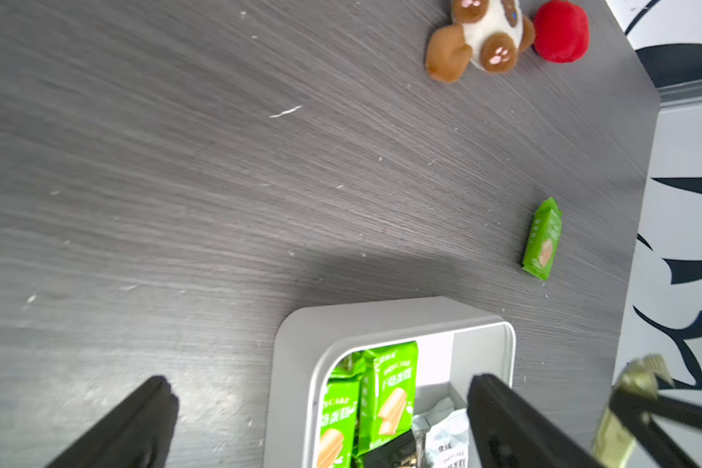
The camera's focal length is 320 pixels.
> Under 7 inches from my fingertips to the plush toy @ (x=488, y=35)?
No
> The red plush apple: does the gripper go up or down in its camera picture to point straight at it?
Up
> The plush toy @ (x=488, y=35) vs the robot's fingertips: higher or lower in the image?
Higher
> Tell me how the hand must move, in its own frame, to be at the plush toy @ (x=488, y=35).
5.6 inches to the right; 3.8 inches up; 9.0 inches forward
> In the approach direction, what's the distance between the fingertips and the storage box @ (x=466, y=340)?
5.8 inches
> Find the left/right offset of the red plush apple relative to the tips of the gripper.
10.0 inches to the right
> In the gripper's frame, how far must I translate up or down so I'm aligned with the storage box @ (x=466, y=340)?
5.4 inches down
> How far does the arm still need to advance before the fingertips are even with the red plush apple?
12.2 inches
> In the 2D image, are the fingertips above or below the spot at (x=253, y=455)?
Above
